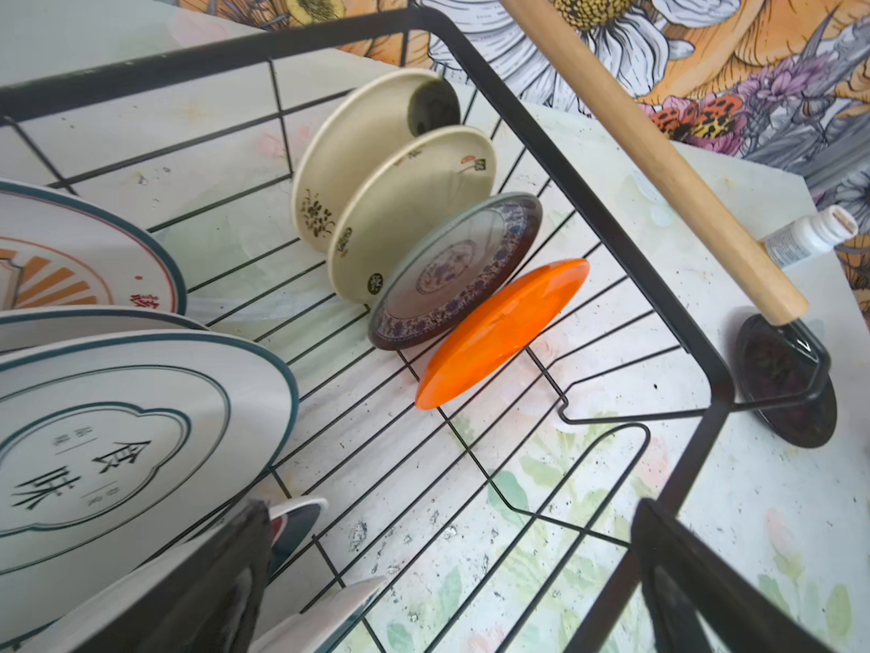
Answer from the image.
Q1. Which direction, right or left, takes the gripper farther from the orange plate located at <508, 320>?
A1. Left

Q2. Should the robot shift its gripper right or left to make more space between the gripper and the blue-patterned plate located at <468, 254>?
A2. Left

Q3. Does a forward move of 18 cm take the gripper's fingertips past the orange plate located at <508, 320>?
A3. Yes

